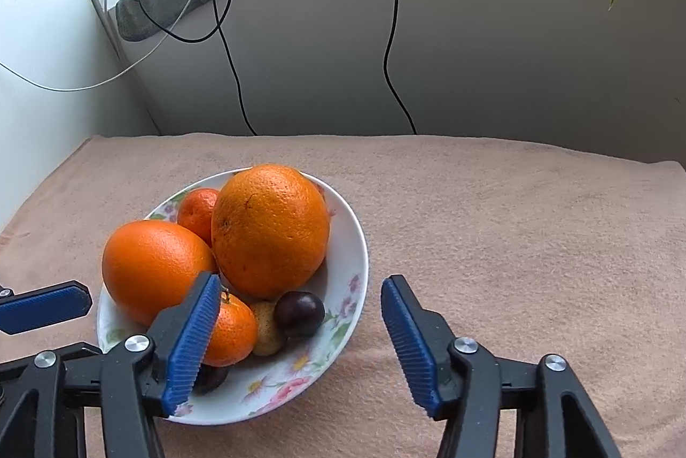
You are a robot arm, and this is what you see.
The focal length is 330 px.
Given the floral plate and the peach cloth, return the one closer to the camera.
floral plate
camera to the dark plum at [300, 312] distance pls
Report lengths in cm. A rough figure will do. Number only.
15
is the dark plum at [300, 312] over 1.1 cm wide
Yes.
